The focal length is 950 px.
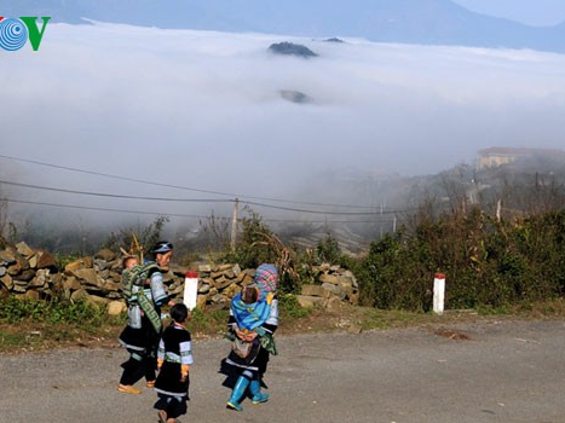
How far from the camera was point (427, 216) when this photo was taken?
23165mm

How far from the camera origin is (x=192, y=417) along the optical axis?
9.10 m

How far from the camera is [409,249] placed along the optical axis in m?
21.1

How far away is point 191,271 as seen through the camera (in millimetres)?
15006

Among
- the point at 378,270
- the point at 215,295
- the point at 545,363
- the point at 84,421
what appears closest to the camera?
the point at 84,421

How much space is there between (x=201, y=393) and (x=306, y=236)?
3661 centimetres

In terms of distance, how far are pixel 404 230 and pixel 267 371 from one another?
12.4 metres

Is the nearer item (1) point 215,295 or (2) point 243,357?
(2) point 243,357

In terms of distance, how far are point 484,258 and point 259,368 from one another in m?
11.2

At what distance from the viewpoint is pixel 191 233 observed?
4588 centimetres

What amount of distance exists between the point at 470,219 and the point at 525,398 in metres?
11.2

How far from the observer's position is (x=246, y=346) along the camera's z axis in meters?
9.55

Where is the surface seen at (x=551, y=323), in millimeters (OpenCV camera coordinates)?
(4627, 1929, 16249)

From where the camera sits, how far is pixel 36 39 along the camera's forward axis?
2139 cm

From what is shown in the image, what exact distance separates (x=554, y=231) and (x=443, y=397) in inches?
439

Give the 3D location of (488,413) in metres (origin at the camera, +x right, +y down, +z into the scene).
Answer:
(2.19, 2.15, 10.05)

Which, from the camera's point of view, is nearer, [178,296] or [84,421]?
[84,421]

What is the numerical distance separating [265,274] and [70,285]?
5.28 m

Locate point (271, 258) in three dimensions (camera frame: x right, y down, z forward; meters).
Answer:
(-0.19, 0.82, 16.78)

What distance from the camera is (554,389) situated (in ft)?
37.4

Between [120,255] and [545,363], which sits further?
[120,255]

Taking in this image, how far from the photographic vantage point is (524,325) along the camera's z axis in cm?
1582

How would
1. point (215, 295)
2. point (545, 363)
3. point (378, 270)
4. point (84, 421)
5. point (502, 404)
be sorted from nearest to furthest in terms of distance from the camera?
point (84, 421) < point (502, 404) < point (545, 363) < point (215, 295) < point (378, 270)
